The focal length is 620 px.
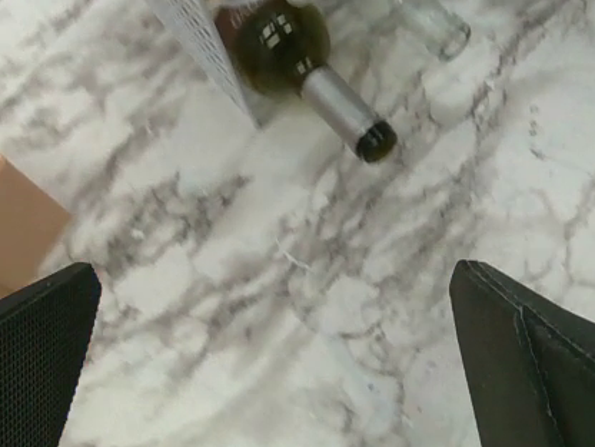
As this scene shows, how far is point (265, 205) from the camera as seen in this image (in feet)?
1.449

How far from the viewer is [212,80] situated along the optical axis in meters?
0.493

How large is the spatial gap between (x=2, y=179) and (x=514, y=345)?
0.364 m

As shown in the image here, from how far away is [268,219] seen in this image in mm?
437

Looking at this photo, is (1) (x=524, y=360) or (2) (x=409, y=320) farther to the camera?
(2) (x=409, y=320)

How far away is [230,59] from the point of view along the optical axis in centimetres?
42.3

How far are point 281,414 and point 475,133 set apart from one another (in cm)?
23.1

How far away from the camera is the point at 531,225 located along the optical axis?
1.320ft

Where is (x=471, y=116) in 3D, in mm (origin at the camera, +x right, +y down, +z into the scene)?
(125, -77, 441)

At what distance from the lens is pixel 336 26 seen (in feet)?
1.615

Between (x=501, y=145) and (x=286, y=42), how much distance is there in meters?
0.165

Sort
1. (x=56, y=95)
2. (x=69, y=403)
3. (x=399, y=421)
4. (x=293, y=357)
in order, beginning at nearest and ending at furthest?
(x=69, y=403) < (x=399, y=421) < (x=293, y=357) < (x=56, y=95)

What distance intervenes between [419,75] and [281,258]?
174 mm

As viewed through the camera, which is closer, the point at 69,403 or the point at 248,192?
the point at 69,403

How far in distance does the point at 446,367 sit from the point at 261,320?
0.121m

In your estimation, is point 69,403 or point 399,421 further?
point 399,421

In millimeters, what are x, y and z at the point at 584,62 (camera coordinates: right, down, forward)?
(209, -117, 442)

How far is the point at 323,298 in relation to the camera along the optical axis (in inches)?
16.06

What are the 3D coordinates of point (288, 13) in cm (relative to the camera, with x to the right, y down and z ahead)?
(-0.6, -14.1, 41.1)

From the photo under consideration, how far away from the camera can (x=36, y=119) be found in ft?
1.670

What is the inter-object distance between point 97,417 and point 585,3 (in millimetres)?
458

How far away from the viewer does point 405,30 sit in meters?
0.480

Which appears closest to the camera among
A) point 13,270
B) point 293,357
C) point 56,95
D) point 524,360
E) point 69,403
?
point 524,360
